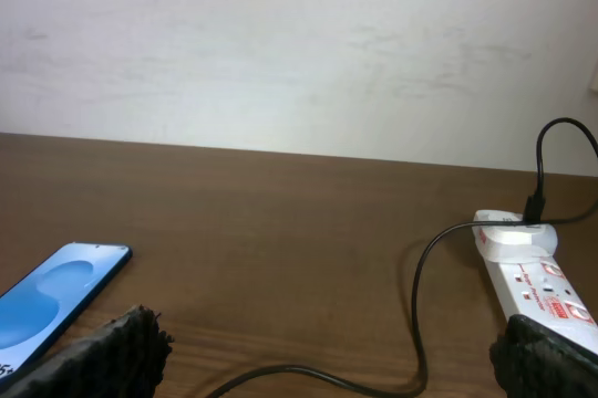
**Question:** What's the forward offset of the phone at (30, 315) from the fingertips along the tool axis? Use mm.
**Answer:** 151 millimetres

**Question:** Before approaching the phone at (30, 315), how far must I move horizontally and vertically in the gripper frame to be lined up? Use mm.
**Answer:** 249 millimetres to the left, then 137 millimetres down

